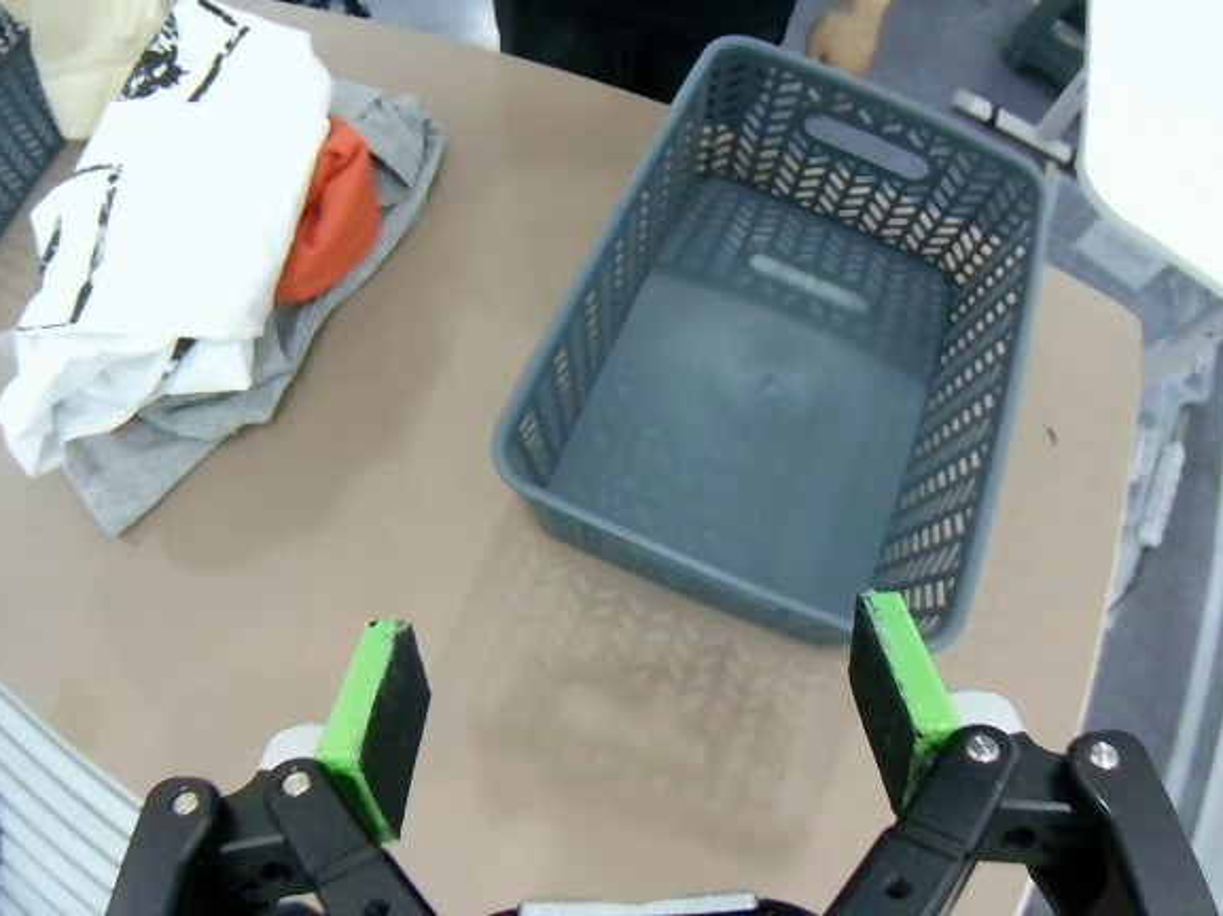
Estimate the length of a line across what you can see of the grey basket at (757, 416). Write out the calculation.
Actual span ≈ 22.1 cm
Opposite edges: (592, 260), (1007, 437)
Span in the image = √((1007 − 592)² + (437 − 260)²) = 451 px
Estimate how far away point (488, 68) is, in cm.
55.1
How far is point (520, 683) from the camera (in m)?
0.41
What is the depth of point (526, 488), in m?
0.32
